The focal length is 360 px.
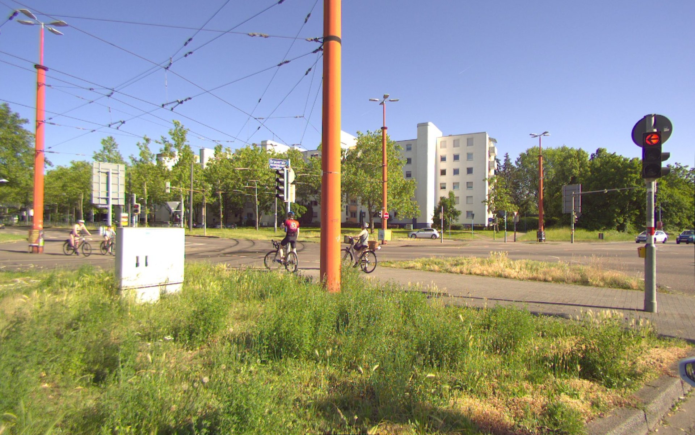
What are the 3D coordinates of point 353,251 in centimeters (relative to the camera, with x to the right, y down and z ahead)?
(12, 102, 1222)

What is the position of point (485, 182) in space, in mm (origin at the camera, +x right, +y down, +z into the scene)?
(27169, -7174, 71567)

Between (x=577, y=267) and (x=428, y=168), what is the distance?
202ft

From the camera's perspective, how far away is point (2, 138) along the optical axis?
53907 mm

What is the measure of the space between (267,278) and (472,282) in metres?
5.30

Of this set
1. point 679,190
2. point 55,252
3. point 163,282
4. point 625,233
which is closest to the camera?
point 163,282

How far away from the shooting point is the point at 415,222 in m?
71.4

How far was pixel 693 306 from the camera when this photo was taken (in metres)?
6.83

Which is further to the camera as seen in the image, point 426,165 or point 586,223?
point 426,165

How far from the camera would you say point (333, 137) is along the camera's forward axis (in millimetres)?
7607

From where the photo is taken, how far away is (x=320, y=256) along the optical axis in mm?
7593

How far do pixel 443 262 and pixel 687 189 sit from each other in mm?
80430

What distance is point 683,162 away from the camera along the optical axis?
69.4 meters

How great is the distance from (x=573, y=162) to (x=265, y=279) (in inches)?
3266

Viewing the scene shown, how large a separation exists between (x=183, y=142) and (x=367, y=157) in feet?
82.8

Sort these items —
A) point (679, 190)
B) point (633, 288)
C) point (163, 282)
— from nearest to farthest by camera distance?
1. point (163, 282)
2. point (633, 288)
3. point (679, 190)

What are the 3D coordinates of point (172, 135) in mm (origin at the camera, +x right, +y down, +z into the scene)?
(-22147, -10098, 44522)

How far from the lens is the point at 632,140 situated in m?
6.86

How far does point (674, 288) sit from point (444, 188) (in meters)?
65.7

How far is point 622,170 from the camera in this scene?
56.4 m

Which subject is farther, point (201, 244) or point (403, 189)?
point (403, 189)

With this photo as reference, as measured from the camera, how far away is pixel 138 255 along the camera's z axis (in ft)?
21.7

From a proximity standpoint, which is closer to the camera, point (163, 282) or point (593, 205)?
point (163, 282)
